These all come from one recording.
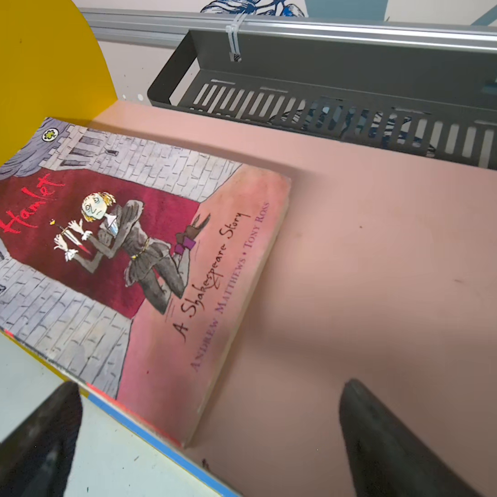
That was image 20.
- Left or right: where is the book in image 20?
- Left
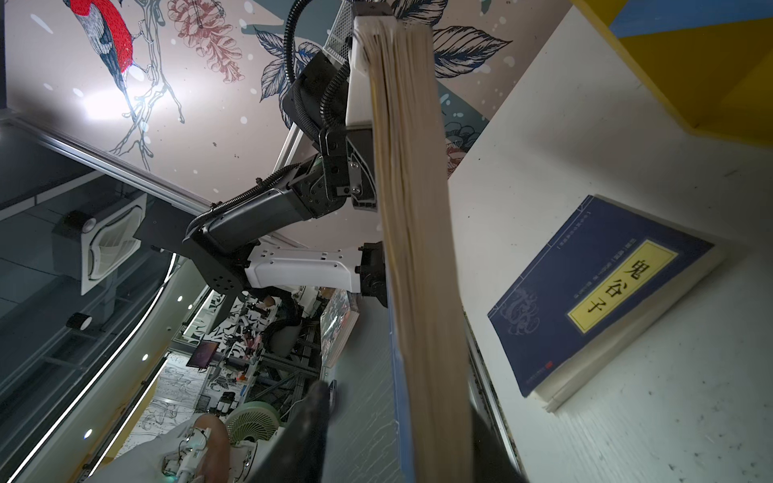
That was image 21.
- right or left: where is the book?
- Right
